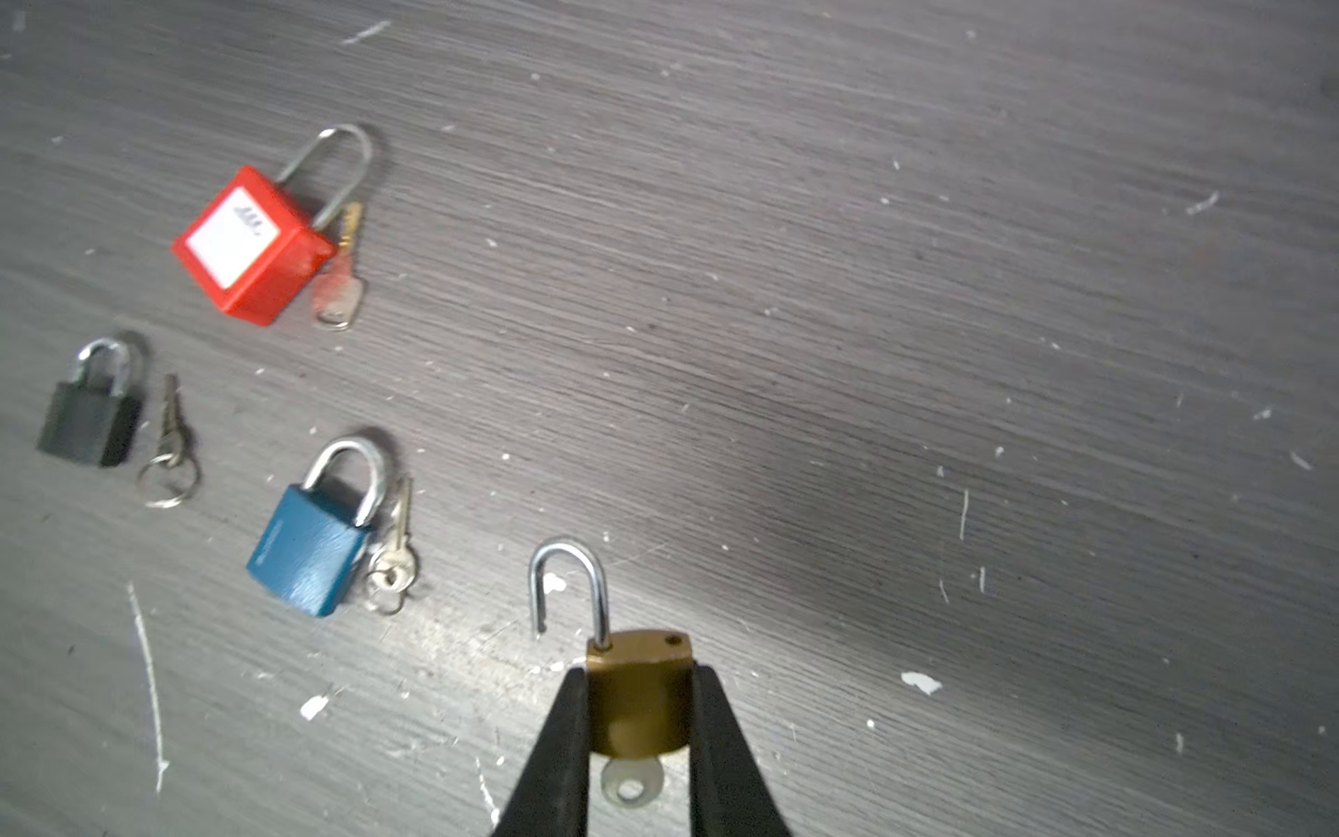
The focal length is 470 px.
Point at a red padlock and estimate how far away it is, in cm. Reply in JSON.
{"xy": [253, 251], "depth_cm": 18.5}
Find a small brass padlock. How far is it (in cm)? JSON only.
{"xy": [639, 664], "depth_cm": 8.7}
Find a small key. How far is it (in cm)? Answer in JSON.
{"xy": [392, 568], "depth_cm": 18.7}
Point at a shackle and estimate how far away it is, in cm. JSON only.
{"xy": [351, 443], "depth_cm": 18.5}
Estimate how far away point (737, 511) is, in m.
0.176
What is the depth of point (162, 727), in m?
0.192
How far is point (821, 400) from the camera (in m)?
0.177
